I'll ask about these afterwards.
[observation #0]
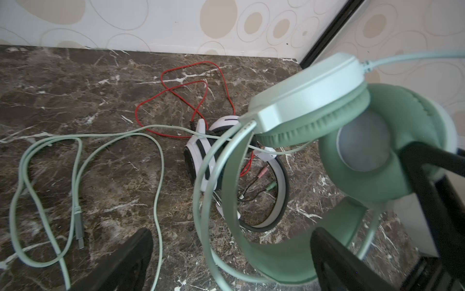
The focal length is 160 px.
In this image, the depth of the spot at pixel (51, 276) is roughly 21cm.
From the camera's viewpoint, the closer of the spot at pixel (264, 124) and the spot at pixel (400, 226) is the spot at pixel (264, 124).
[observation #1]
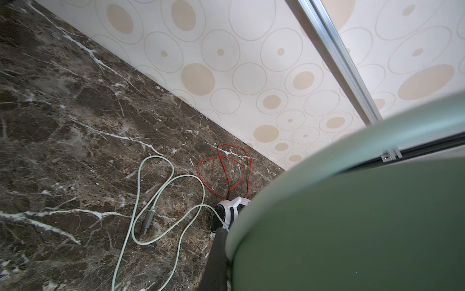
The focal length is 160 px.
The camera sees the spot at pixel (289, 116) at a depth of 59cm.
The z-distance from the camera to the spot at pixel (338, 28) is 36cm.
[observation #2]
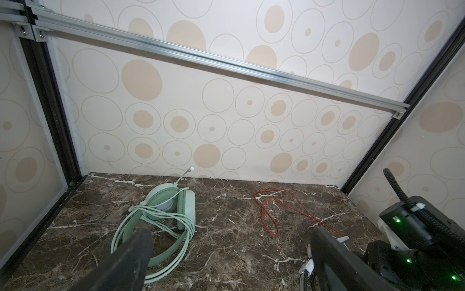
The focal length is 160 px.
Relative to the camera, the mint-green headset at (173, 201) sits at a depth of 46cm.
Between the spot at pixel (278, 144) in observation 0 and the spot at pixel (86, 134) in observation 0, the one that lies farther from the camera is the spot at pixel (86, 134) in observation 0.
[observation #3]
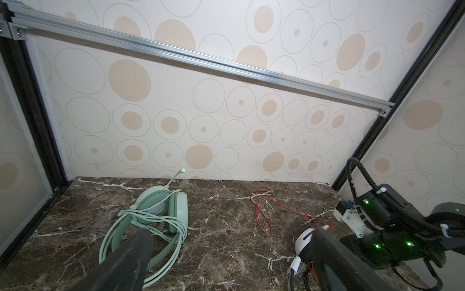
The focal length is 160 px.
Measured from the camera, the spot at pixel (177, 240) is 42cm away.
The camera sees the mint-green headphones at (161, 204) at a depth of 44cm.
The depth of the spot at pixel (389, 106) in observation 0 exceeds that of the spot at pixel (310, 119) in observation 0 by 2cm.
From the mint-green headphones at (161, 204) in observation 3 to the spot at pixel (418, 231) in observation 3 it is 55cm.
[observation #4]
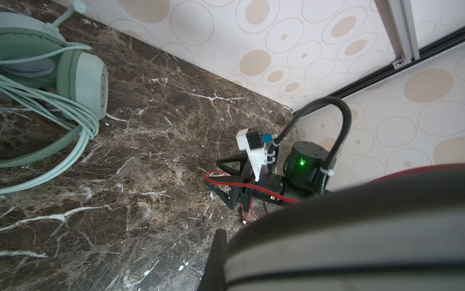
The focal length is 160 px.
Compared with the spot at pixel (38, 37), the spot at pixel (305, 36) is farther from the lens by 25cm.
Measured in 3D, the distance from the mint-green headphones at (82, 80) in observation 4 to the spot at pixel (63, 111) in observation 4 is 5cm.
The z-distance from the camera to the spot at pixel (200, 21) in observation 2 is 42cm.
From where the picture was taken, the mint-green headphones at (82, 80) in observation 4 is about 23cm away.
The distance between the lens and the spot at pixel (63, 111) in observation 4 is 22cm.
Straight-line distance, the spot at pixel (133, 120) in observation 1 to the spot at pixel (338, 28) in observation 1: 53cm.
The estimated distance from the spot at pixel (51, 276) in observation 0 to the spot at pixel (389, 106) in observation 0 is 41cm.
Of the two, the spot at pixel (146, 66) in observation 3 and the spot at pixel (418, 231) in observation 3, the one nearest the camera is the spot at pixel (418, 231) in observation 3.
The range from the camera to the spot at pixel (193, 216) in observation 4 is 37cm.
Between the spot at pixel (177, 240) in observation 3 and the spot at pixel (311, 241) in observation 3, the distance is 41cm.
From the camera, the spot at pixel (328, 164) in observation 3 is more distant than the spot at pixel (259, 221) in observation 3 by 25cm.
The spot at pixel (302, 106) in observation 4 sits 82cm from the camera.
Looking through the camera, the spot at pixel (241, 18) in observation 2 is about 43cm away.
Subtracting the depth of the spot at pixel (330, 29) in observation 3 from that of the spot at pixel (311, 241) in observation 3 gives -41cm.
